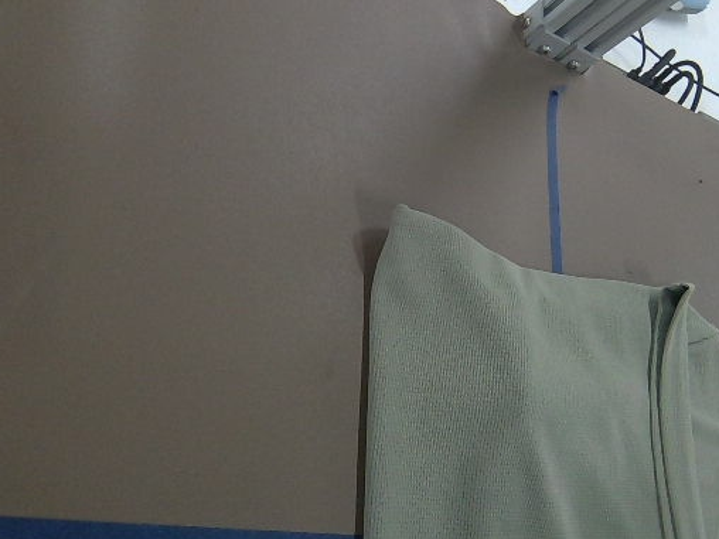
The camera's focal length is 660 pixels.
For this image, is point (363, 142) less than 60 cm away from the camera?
Yes.
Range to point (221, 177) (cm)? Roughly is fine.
Approximately 36 cm.
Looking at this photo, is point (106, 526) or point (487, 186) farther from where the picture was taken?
Point (487, 186).
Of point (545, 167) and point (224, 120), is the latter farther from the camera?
No.
